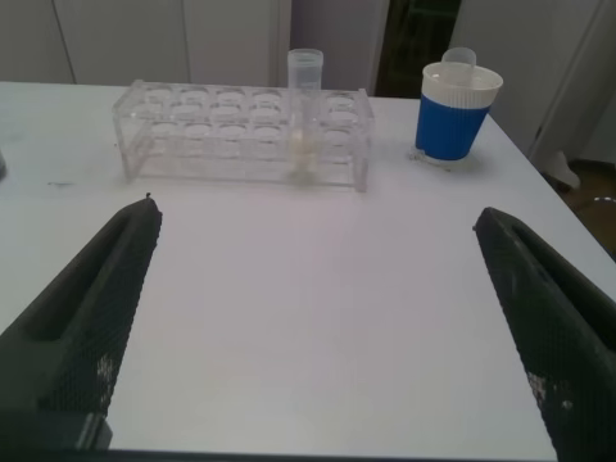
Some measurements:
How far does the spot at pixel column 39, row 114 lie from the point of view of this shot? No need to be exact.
about 51cm

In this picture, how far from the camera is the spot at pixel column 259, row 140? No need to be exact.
about 38cm

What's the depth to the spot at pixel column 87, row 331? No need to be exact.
about 8cm

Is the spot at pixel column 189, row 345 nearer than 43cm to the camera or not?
yes

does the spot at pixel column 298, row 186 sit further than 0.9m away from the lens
no

